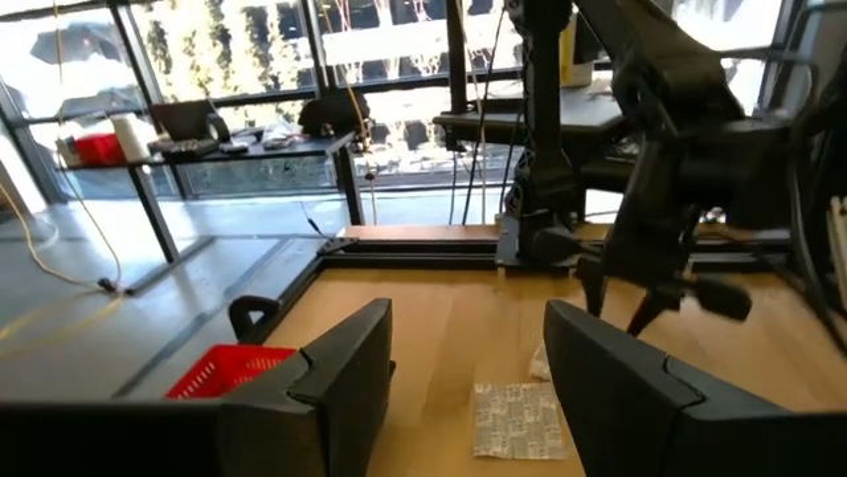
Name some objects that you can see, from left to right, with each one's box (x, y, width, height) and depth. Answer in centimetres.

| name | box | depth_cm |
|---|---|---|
| black desk | [66, 132, 298, 162] | 186.5 |
| red object | [74, 134, 52, 32] | 208.7 |
| white paper roll | [110, 114, 40, 48] | 206.7 |
| black laptop | [151, 99, 65, 43] | 225.5 |
| red object | [167, 344, 129, 55] | 48.8 |

